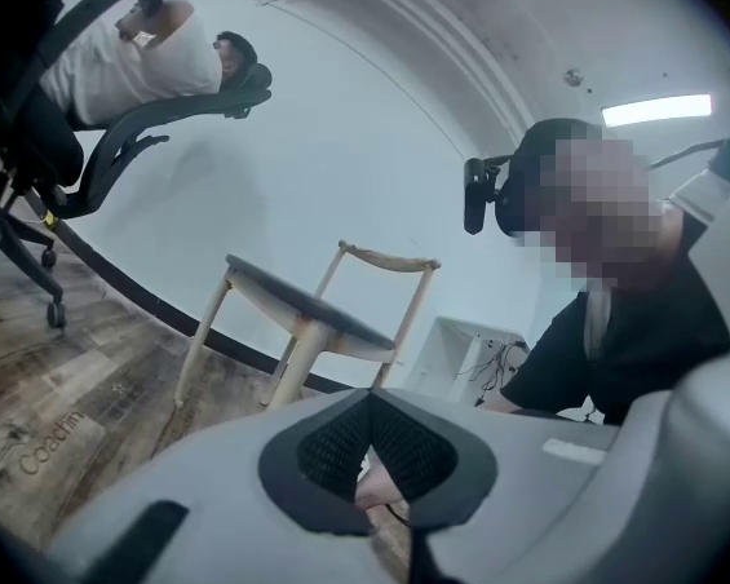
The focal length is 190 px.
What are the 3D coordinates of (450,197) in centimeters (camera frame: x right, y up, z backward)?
(67.3, 75.3, -139.5)

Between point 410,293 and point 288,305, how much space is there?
1.075m

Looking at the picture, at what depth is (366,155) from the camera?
1056 millimetres

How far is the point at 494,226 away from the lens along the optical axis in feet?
5.612

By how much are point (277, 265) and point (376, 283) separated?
1.816 ft

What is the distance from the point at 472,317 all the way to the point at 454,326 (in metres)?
0.418

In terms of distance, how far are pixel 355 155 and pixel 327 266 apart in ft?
2.271

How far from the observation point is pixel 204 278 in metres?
0.726

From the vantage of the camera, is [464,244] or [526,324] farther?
[526,324]

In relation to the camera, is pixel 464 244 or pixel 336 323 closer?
pixel 336 323

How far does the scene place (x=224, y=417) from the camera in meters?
0.423

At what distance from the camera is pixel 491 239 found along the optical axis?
1685mm

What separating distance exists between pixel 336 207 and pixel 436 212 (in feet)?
2.487

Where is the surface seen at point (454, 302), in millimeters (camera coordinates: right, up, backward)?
(698, -84, -1452)

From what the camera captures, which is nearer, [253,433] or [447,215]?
[253,433]

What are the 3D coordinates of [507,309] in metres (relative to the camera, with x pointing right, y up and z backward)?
(1.536, -0.181, -1.844)

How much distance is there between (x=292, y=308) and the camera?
0.810ft

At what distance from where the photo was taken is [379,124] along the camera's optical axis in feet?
3.542

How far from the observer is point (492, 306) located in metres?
1.729

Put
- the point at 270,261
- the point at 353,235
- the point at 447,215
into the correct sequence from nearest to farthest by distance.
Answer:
the point at 270,261
the point at 353,235
the point at 447,215

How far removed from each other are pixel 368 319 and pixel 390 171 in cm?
95.0

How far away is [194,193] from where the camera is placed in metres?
0.668

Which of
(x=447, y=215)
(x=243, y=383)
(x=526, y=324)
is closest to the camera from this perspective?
(x=243, y=383)
